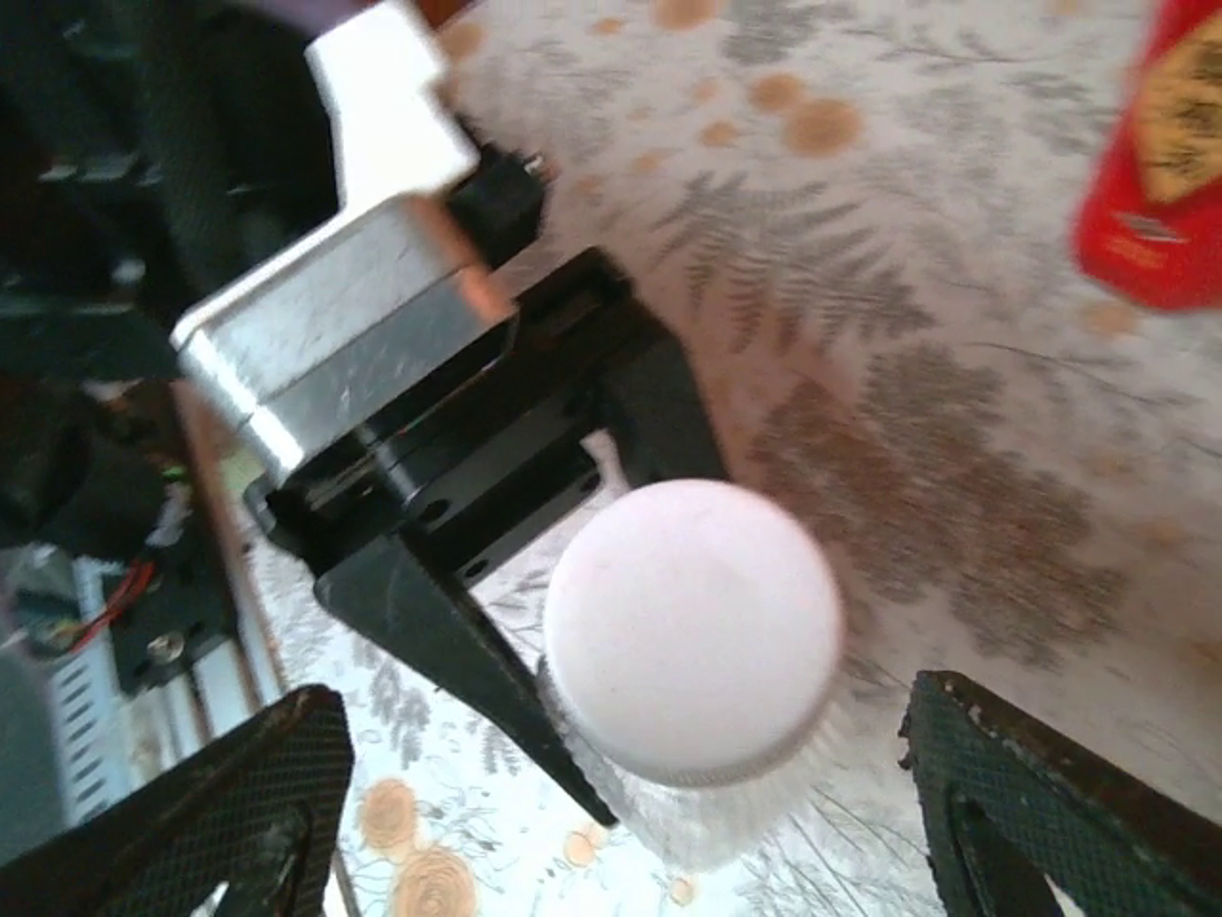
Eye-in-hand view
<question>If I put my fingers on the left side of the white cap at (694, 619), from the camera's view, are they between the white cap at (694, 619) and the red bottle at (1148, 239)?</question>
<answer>No.</answer>
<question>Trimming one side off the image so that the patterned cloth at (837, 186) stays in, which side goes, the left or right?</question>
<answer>Left.</answer>
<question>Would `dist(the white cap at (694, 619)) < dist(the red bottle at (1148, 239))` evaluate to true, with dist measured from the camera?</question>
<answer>Yes.</answer>
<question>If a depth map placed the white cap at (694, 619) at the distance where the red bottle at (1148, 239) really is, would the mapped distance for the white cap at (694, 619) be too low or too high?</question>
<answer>Too high.</answer>
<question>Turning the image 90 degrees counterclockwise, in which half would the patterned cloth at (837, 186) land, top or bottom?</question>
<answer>Top.</answer>
